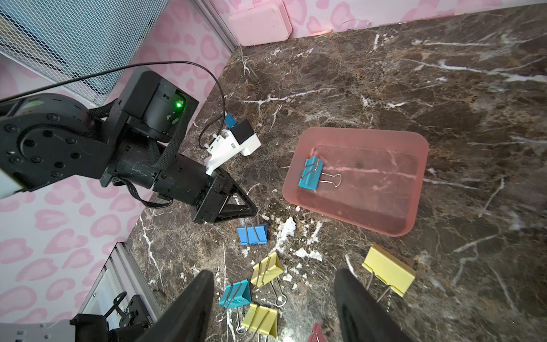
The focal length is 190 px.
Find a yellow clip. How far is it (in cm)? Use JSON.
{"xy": [397, 276], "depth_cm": 22.5}
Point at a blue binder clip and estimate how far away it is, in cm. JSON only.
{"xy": [312, 172], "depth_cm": 33.1}
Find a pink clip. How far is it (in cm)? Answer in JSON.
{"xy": [316, 330], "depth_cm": 24.1}
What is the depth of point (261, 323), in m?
0.280
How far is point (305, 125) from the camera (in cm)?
39.8
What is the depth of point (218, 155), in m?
0.270
